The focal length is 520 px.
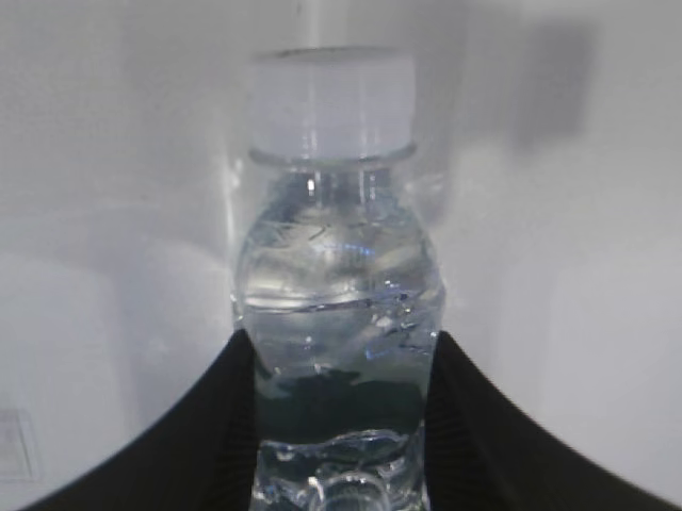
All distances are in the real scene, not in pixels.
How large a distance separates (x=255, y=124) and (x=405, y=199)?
0.146 feet

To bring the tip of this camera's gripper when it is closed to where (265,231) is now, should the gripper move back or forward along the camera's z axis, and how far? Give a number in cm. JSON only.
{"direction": "forward", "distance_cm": 1.9}

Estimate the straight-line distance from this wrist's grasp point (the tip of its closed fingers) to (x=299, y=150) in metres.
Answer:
0.050

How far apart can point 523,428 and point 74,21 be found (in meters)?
0.124

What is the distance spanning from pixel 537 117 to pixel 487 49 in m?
0.022

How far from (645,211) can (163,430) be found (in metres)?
0.137

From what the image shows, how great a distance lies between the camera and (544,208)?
146 mm

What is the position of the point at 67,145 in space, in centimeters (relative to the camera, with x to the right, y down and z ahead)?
(-6.8, -2.2, 13.0)

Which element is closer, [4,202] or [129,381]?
[4,202]

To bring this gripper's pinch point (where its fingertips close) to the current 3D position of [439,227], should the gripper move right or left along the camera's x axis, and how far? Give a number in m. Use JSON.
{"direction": "right", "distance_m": 0.028}

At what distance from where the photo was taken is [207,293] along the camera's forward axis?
14.8 cm

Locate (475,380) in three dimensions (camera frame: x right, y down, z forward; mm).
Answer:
(23, 25, 92)

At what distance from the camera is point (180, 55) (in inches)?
4.86

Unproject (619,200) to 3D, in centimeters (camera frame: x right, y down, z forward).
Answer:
(7.7, -1.0, 14.6)

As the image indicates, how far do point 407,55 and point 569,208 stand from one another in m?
0.062

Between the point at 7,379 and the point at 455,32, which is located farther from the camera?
the point at 7,379

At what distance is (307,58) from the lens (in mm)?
126

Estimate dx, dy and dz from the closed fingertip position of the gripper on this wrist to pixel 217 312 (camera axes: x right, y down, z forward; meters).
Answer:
(-0.035, -0.003, 0.030)

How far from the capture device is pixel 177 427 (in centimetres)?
7.9

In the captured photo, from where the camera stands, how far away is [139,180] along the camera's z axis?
13.4 centimetres

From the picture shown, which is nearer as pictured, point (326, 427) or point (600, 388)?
point (326, 427)

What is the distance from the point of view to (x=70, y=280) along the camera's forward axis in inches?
5.66

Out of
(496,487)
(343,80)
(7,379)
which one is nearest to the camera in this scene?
(496,487)

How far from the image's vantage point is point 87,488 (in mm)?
64

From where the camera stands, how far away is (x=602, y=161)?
142 millimetres

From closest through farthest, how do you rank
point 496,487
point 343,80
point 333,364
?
1. point 496,487
2. point 333,364
3. point 343,80

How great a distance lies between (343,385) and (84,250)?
0.082 metres
